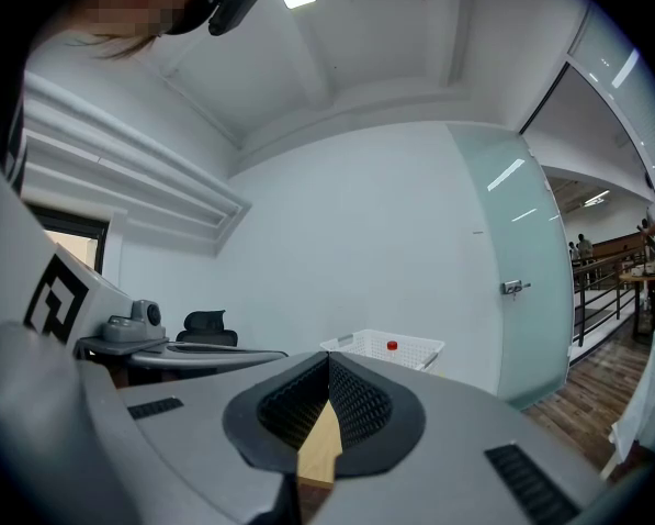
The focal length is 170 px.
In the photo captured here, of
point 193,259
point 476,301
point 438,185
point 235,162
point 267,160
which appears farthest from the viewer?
point 235,162

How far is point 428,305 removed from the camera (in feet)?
3.251

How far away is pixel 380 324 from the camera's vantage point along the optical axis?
106.2cm

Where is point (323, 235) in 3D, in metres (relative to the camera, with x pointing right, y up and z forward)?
(-0.034, 0.205, 1.258)

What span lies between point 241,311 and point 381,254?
1280 millimetres

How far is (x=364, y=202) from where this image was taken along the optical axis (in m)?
1.202

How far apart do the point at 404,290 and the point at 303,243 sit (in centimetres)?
82.2

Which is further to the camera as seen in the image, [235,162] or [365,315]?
[235,162]

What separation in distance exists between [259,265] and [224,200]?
2.323 feet

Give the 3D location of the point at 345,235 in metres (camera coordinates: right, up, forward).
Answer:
(0.128, 0.198, 1.211)

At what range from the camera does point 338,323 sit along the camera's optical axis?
114.1cm

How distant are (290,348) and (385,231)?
1.157 metres

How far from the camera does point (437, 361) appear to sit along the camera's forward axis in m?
0.376

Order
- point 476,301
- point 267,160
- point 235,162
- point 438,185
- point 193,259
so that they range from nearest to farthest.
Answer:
point 476,301 < point 438,185 < point 193,259 < point 267,160 < point 235,162

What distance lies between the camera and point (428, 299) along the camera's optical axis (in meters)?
0.997

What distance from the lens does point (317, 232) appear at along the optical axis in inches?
50.16

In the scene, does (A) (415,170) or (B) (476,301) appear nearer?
(B) (476,301)

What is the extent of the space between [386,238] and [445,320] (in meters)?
0.698

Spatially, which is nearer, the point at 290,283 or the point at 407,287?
the point at 407,287

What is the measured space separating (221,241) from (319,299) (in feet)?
3.994

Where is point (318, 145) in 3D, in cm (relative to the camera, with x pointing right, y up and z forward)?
(-8.6, 110.2, 139.3)

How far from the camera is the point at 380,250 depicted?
1.128 metres

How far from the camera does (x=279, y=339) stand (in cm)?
125.3
